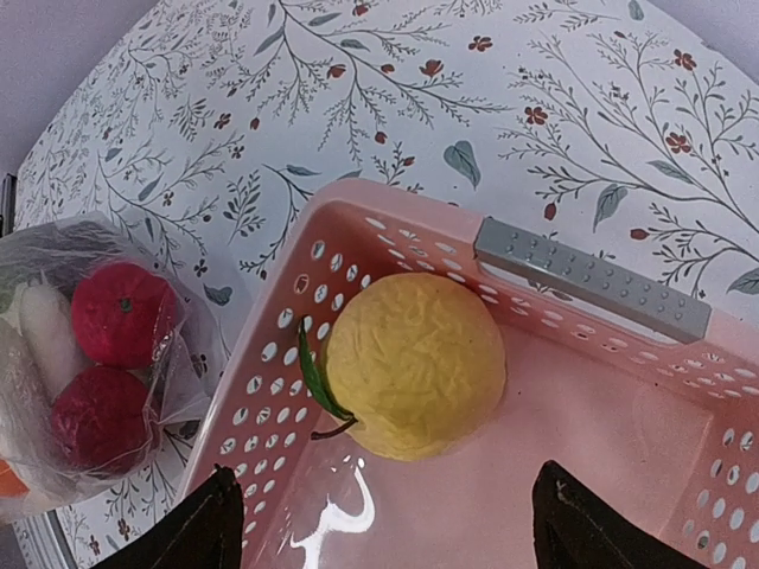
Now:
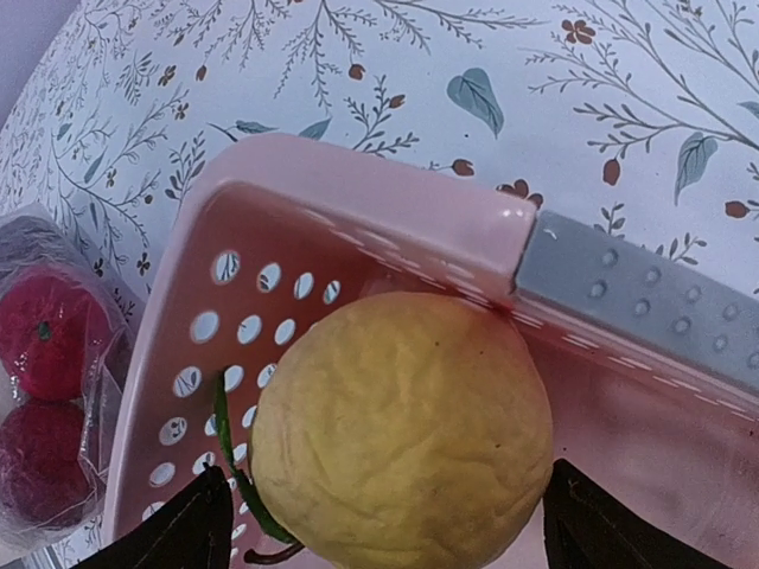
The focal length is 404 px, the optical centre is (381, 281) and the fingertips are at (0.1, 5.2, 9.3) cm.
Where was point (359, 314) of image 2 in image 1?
[394, 278]
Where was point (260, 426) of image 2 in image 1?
[337, 335]
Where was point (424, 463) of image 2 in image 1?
[433, 345]
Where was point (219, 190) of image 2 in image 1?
[327, 204]
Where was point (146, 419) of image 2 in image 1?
[258, 339]
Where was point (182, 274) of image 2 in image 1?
[297, 249]
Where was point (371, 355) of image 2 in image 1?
[403, 295]
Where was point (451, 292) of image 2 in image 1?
[443, 275]
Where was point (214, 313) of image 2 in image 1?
[307, 277]
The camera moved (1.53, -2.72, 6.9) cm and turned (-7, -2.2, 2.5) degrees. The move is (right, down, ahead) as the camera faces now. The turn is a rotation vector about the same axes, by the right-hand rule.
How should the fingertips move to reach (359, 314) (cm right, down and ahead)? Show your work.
In image 1: (394, 278)
Lens distortion: small
With the camera's turn undone = (394, 278) rotated by (7, 2.2, -2.5) degrees = (409, 227)
Disparity in y = 227 − 314 = -87 px
Pixels from centre = 227 − 281 = -54 px
Depth = (focal length × move down − pixels from centre × move ahead) ÷ disparity = (404 × (-2.72) − (-54) × 6.9) ÷ (-87) = (-1098.88 − (-372.6)) ÷ (-87) = -726.28 ÷ (-87) = 8.3 cm
Right of the camera = (x − centre x) × depth ÷ focal length = (359 − 381) × 8.3 ÷ 404 = -0.5 cm
Down from the camera = (y − centre y) × depth ÷ focal length = (314 − 281) × 8.3 ÷ 404 = 0.7 cm
From the fingertips = (right, down, depth) − fingertips = (-0.5, 0.7, 8.3) − (0.1, 5.2, 9.3) = (-0.6, -4.5, -1.0) cm
Between the fingers? no
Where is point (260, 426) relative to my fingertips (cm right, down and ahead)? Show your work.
In image 1: (337, 335)
Lens distortion: too large to triangulate
Estimated depth ≈ 7.8 cm
Right of the camera ≈ -2.5 cm
Down from the camera ≈ 3.0 cm
From the fingertips = (right, down, depth) − fingertips = (-2.5, 3.0, 7.8) − (0.1, 5.2, 9.3) = (-2.6, -2.2, -1.5) cm
Between the fingers? no
